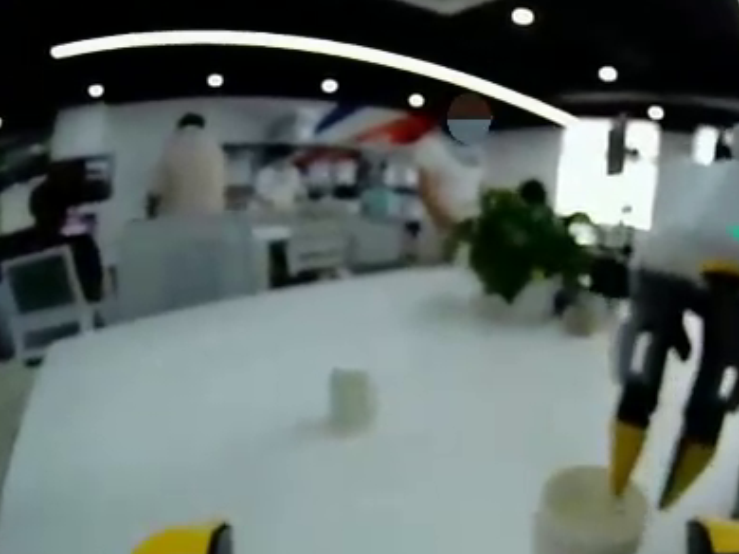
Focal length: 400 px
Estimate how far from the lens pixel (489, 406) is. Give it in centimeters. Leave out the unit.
51.5
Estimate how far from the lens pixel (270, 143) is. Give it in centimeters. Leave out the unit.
516.5
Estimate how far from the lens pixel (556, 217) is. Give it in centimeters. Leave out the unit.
83.3
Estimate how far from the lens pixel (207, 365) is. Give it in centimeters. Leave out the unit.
68.4
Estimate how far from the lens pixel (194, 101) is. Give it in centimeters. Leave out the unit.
454.7
